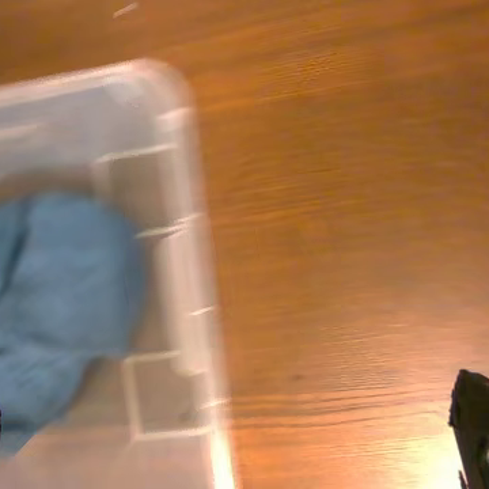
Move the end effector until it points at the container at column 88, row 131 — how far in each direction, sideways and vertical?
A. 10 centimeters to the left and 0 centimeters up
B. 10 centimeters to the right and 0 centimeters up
A
